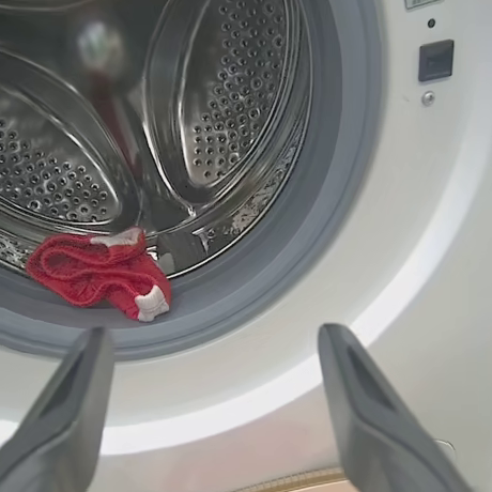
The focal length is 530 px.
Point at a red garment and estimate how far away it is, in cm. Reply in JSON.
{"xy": [95, 267], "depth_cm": 38.6}
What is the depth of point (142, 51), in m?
0.555
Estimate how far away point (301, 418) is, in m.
0.395
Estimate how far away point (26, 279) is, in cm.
37.3
